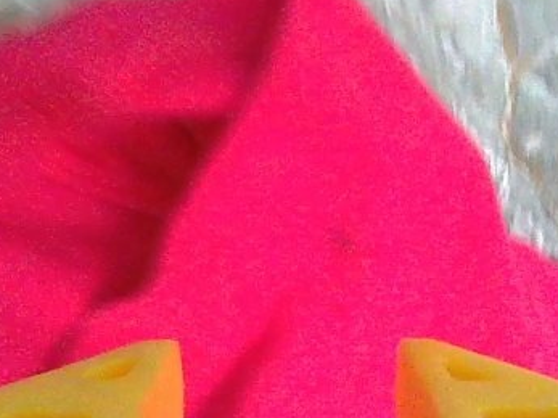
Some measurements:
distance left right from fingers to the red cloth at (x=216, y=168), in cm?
Left 1.6 cm.
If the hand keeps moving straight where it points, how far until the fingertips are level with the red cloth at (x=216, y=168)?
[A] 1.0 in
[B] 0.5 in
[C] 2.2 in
C
